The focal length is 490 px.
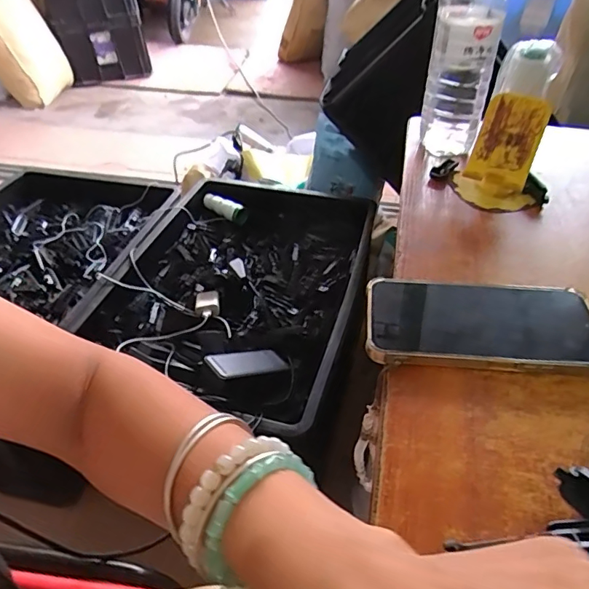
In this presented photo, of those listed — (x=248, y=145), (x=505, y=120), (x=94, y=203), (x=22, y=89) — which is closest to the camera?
(x=505, y=120)

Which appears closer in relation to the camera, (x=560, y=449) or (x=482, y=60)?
(x=560, y=449)

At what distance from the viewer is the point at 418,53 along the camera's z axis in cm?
77.8

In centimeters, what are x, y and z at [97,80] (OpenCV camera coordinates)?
(-99.9, -108.8, 249.3)

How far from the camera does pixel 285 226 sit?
1075 millimetres

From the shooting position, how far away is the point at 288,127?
6.801 feet

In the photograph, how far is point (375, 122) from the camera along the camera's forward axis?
3.022 feet

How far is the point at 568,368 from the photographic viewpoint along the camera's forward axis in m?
0.33

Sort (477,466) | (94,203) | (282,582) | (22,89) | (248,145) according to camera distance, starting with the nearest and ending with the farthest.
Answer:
1. (282,582)
2. (477,466)
3. (94,203)
4. (248,145)
5. (22,89)

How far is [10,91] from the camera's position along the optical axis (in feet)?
7.41

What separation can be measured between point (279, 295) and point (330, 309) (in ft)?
0.35

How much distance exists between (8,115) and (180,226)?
1.73 metres

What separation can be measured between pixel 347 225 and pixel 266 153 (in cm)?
50.3

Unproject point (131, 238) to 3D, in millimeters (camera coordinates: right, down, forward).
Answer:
(-334, -116, 1015)

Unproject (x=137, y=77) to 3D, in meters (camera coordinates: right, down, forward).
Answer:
(-0.815, -1.134, 2.554)

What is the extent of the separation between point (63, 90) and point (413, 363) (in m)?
2.68

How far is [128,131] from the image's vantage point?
2.11 metres

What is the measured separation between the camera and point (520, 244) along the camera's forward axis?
45.7cm

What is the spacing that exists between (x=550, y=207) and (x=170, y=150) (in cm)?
177.3

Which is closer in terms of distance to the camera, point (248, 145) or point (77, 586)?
point (77, 586)

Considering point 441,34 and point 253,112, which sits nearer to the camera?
point 441,34

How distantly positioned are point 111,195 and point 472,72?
87.6 cm

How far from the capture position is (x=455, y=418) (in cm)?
31.1
